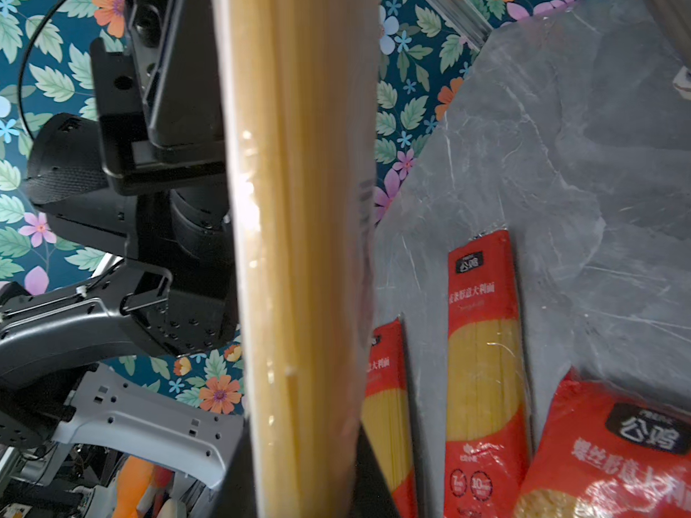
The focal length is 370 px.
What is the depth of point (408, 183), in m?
0.73
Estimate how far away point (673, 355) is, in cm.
28.7
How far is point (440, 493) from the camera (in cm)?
38.3
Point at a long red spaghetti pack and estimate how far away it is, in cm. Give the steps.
Pixel: (488, 446)
Opposite edges: (447, 388), (524, 389)
Apparent size = sqrt((524 - 447)^2 + (389 - 388)^2) = 77 px
Real size ≈ 7.3 cm
Distance = focal length * real size / apparent size = 370 * 7.3 / 77 = 35.1 cm
